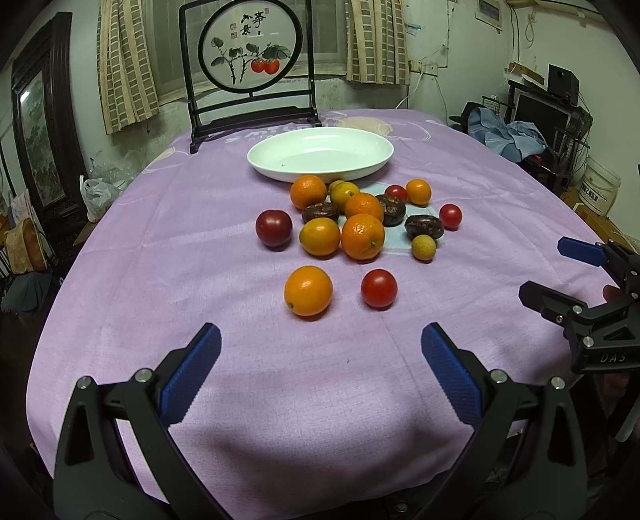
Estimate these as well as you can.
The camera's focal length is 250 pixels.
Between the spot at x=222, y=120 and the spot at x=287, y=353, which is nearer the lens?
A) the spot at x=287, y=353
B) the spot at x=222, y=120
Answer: A) the spot at x=287, y=353
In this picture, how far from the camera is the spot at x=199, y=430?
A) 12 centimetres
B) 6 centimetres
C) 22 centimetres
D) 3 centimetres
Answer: A) 12 centimetres
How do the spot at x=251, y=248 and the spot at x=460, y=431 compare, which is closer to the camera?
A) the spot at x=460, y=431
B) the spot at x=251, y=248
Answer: A) the spot at x=460, y=431
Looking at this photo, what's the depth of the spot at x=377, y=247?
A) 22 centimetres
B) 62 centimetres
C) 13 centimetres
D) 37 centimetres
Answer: A) 22 centimetres
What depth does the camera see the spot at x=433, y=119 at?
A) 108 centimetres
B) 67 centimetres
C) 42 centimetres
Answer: B) 67 centimetres
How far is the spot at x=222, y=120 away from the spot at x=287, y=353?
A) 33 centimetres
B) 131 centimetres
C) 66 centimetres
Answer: C) 66 centimetres
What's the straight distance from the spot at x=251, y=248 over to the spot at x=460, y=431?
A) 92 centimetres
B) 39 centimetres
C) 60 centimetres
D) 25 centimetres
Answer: D) 25 centimetres
